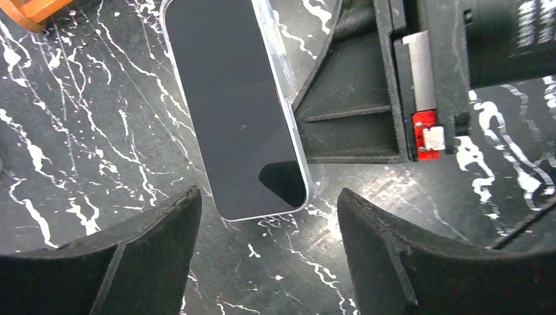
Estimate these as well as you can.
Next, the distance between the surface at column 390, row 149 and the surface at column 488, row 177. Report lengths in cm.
about 20.7 cm
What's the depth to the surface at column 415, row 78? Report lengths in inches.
about 4.2 in
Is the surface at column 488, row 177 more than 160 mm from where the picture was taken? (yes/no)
yes
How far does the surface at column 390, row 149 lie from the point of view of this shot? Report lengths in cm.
about 12.8 cm
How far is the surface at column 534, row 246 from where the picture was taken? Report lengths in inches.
about 10.2 in
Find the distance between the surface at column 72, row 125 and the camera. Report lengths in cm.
about 28.9 cm
